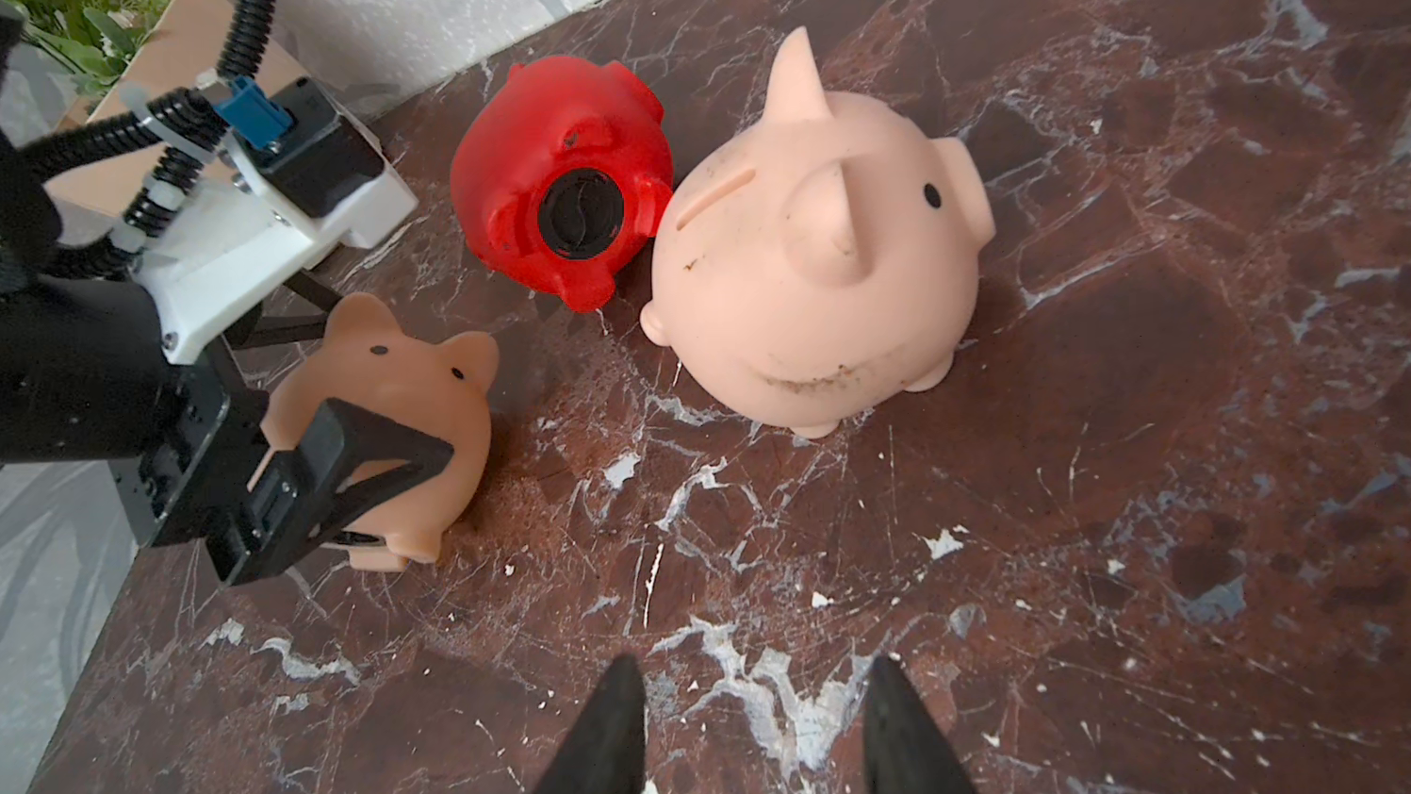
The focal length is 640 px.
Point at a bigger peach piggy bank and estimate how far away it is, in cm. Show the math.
Position in the image: (800, 259)
Opposite edges: (724, 404), (920, 129)
Apparent span = sqrt((920 - 724)**2 + (404 - 129)**2) = 338 px
Physical span ~ 10.4 cm
Distance from the camera = focal length * physical span / apparent span = 640 * 10.4 / 338 = 19.7 cm
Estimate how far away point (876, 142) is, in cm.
19.0
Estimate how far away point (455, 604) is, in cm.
33.3
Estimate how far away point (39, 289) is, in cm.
19.5
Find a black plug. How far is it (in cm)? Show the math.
Position in the image: (576, 213)
Opposite edges: (548, 247), (614, 181)
Apparent span = sqrt((614 - 548)**2 + (247 - 181)**2) = 93 px
Physical span ~ 4.4 cm
Distance from the camera = focal length * physical span / apparent span = 640 * 4.4 / 93 = 30.3 cm
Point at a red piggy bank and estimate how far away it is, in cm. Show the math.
Position in the image: (547, 140)
Opposite edges: (499, 272), (636, 75)
Apparent span = sqrt((636 - 499)**2 + (272 - 75)**2) = 240 px
Physical span ~ 11.5 cm
Distance from the camera = focal length * physical span / apparent span = 640 * 11.5 / 240 = 30.7 cm
